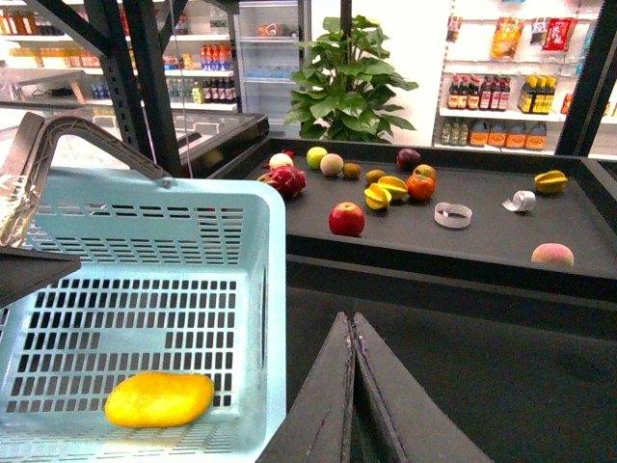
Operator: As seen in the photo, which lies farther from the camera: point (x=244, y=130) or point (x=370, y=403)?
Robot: Point (x=244, y=130).
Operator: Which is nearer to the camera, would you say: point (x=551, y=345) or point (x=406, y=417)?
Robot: Point (x=406, y=417).
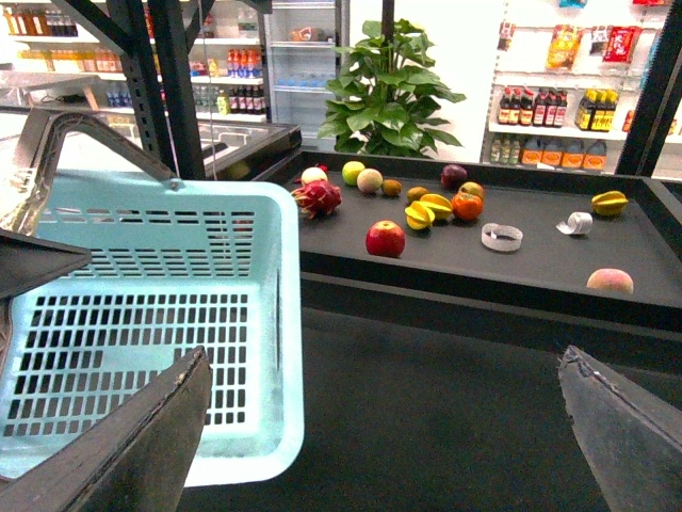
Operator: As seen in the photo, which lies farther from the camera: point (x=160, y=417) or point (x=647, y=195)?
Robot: Point (x=647, y=195).
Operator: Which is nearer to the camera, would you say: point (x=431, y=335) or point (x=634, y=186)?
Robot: Point (x=431, y=335).
